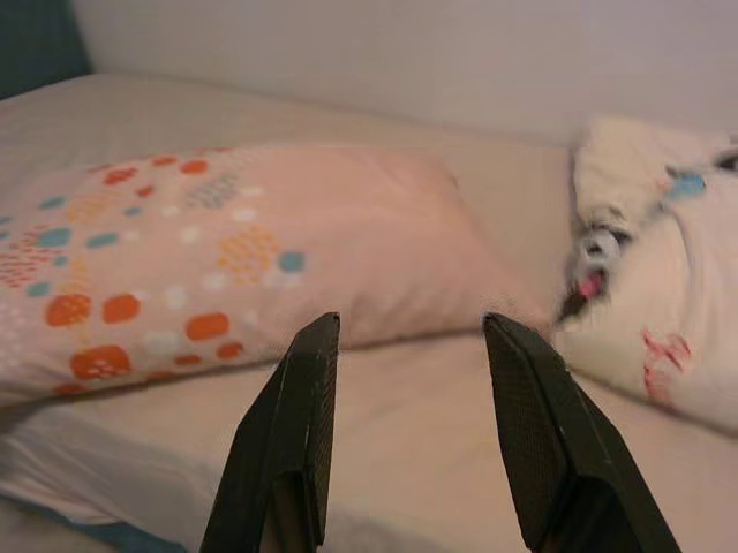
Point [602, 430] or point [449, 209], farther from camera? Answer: Point [449, 209] is deeper.
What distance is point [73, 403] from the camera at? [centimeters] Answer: I'd say 43.4 centimeters.
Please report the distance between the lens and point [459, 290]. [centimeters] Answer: It's roughly 47.5 centimeters from the lens.
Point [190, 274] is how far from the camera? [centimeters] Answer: 42.5 centimeters from the camera.
